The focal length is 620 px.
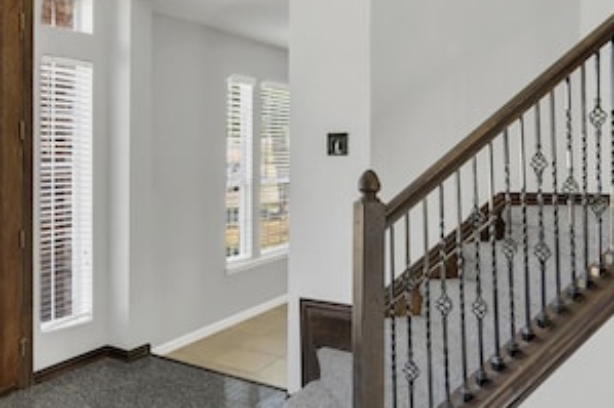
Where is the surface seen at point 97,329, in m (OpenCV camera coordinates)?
(-1.49, 0.88, 4.29)

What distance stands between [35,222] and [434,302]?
2.38 m

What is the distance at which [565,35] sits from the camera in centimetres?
395

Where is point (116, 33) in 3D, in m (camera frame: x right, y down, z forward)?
(-1.34, -1.20, 4.13)

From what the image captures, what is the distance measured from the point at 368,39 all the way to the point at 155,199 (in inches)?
82.8

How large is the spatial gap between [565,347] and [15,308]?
2934 mm

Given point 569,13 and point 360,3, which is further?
point 569,13

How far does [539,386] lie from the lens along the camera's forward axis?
7.90ft

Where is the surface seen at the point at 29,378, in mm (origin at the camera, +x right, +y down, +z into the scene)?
(-1733, 1084, 3755)

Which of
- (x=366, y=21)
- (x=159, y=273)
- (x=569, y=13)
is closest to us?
(x=366, y=21)

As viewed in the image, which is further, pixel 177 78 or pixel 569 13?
pixel 177 78

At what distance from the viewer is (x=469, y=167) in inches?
145

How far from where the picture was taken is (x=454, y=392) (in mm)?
2429

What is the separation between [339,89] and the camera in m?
3.43

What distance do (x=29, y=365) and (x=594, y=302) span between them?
3094 mm

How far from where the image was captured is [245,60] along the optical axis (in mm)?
5643

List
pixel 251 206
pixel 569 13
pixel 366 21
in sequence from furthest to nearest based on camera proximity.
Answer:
1. pixel 251 206
2. pixel 569 13
3. pixel 366 21

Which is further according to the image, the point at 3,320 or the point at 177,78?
the point at 177,78

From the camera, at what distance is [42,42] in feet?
12.0

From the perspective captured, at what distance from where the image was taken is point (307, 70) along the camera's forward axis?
3.51 m

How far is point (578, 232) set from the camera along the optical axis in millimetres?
3265

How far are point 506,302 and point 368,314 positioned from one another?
3.44 ft

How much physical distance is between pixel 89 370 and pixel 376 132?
98.2 inches
